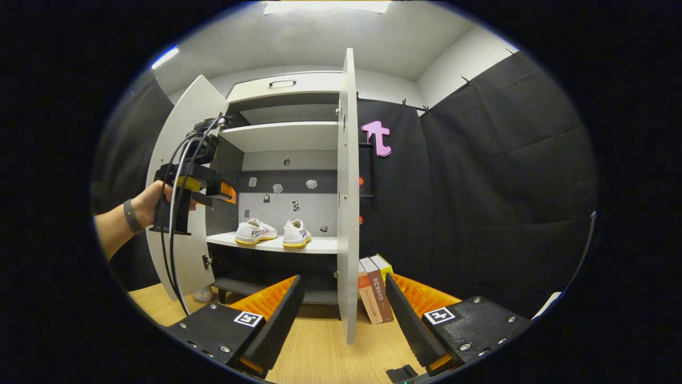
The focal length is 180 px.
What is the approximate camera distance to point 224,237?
52.9 centimetres

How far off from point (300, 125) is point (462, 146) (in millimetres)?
855

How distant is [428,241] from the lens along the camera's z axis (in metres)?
0.91

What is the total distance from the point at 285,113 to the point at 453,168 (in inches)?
37.89

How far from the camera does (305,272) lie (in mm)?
667

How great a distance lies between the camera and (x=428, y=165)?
0.99m

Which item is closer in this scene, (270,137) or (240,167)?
(270,137)

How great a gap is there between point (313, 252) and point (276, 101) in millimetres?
676

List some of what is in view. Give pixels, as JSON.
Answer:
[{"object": "wooden floor", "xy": [319, 347]}]

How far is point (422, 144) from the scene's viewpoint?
3.300 feet

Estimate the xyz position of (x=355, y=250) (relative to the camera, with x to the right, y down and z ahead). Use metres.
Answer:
(0.020, 0.089, 0.231)

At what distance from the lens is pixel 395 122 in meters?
1.05

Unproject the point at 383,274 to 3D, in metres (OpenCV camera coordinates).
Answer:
(0.142, 0.303, 0.507)

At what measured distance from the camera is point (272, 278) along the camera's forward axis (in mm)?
561

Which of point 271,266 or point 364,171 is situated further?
point 364,171

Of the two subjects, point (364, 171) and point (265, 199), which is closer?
point (265, 199)

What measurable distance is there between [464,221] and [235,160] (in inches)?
47.55

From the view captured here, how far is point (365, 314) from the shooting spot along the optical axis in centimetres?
51.2
